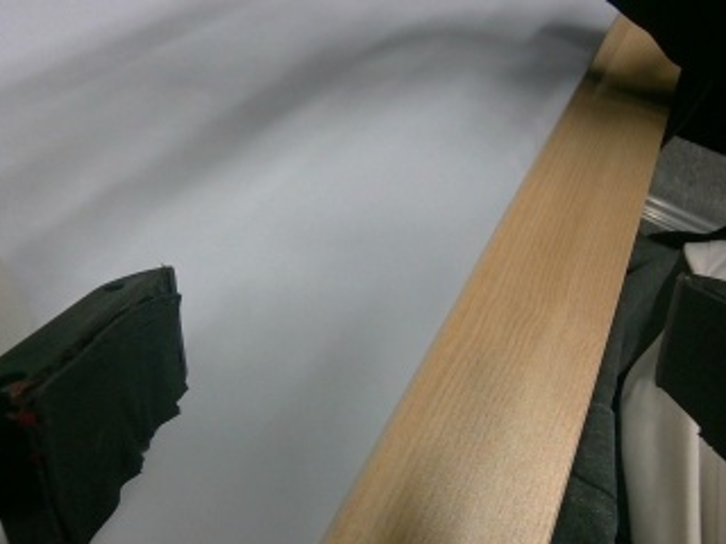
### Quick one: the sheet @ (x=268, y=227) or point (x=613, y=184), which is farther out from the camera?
Point (x=613, y=184).

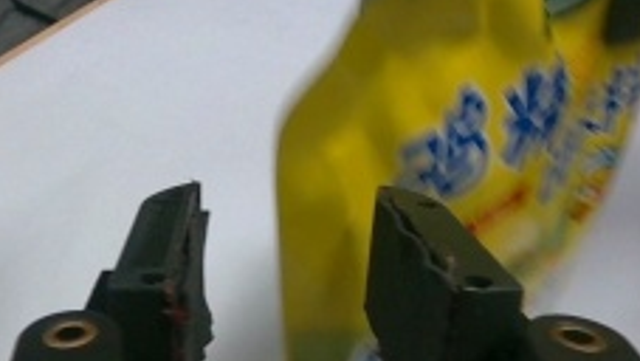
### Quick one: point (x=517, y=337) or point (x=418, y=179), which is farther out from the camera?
Point (x=418, y=179).

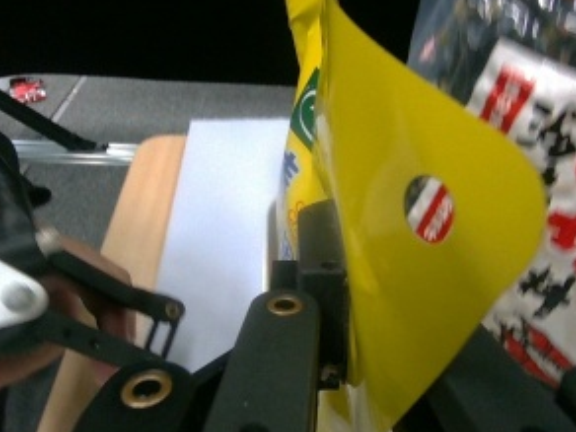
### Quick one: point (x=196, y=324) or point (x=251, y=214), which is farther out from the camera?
Point (x=251, y=214).

